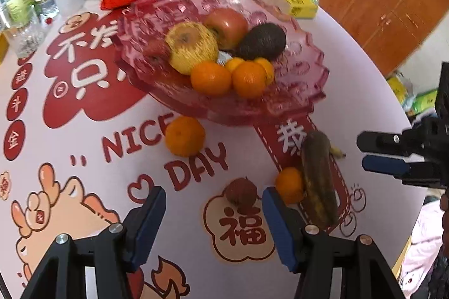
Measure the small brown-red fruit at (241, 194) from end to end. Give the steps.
True span ≈ 2.8 cm
Endpoints: (232, 203), (253, 183)
Span in pixels = √((253 − 232)² + (203 − 183)²) = 29 px
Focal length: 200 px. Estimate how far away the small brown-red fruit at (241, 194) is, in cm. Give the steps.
Depth = focal length × true span ÷ span in pixels = 200 × 2.8 ÷ 29 = 19.3 cm
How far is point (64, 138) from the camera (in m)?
0.190
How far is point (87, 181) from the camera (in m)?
0.178
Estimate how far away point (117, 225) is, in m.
0.076
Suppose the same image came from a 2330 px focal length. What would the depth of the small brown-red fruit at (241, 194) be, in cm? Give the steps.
Depth = focal length × true span ÷ span in pixels = 2330 × 2.8 ÷ 29 = 225.0 cm
